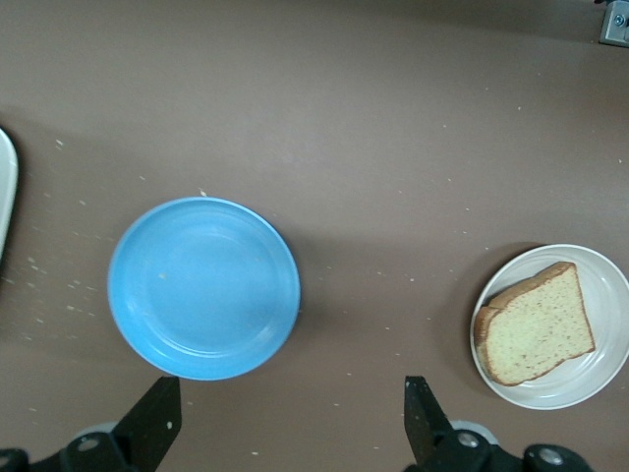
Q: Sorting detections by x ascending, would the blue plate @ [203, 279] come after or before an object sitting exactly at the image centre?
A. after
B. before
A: B
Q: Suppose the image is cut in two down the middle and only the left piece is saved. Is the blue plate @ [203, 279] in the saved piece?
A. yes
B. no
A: A
